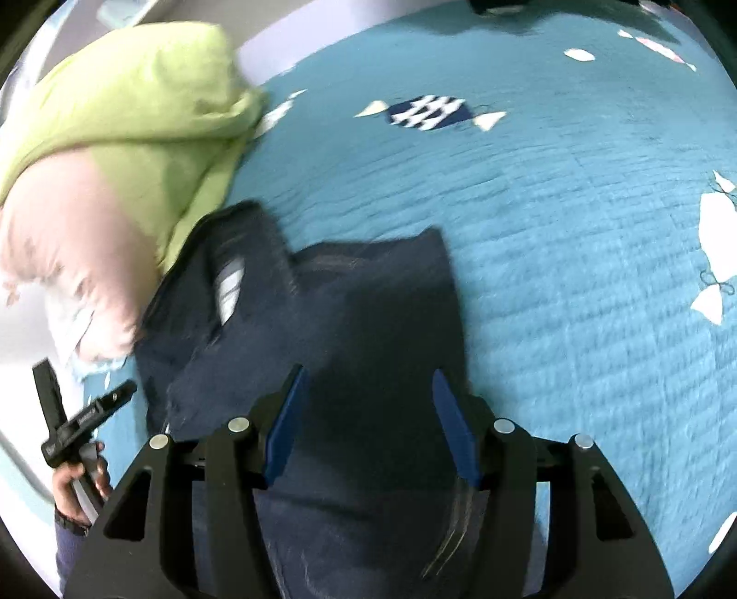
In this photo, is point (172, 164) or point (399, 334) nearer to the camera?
point (399, 334)

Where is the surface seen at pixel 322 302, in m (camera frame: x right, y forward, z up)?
(-0.033, 0.194, -0.002)

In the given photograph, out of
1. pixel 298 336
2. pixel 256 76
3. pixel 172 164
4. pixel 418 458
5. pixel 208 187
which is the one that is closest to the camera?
pixel 418 458

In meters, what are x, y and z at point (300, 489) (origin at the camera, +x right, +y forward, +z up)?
(-0.045, 0.151, -0.123)

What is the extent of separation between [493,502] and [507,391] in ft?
0.346

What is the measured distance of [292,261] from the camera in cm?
23.2

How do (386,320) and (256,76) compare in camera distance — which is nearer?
(386,320)

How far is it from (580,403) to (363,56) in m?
0.564

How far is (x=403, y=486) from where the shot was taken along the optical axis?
131mm

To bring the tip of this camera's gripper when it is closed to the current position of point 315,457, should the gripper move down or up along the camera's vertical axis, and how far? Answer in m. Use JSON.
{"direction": "down", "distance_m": 0.061}

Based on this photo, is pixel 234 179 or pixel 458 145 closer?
pixel 458 145

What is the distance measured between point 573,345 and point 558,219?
85 mm

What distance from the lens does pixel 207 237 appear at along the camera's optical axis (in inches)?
10.79

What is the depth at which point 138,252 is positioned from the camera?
10.68 inches

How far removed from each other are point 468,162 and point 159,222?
368mm

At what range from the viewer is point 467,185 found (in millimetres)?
196

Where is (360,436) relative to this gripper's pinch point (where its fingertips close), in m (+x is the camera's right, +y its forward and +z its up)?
(-0.006, 0.021, -0.042)

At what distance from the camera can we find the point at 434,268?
0.173m

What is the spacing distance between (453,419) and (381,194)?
0.635 ft

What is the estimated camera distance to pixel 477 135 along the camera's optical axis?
0.679ft

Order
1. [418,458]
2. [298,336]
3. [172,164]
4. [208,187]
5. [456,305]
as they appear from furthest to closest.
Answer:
[208,187] > [172,164] > [298,336] > [456,305] > [418,458]

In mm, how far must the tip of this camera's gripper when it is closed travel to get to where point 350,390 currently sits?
39

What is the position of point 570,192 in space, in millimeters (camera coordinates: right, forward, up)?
(145, 156, 77)

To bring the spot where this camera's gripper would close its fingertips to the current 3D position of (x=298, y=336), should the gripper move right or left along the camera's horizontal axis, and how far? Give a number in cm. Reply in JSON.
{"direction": "left", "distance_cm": 5.0}

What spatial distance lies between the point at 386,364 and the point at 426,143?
0.196m

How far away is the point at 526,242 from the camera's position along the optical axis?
0.163 metres

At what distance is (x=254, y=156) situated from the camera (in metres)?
0.373
